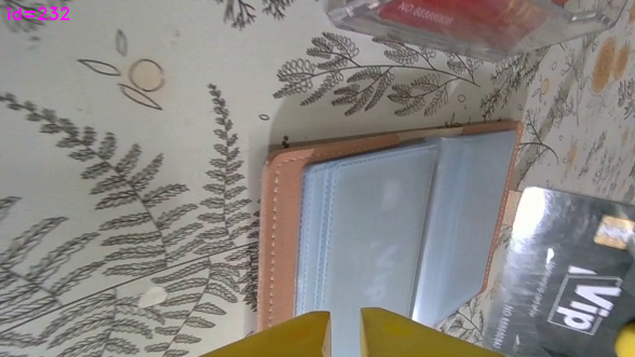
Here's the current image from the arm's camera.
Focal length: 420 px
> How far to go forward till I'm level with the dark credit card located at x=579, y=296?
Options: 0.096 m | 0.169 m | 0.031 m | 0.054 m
0.054 m
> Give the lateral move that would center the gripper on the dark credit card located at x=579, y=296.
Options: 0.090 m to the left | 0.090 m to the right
0.090 m to the right
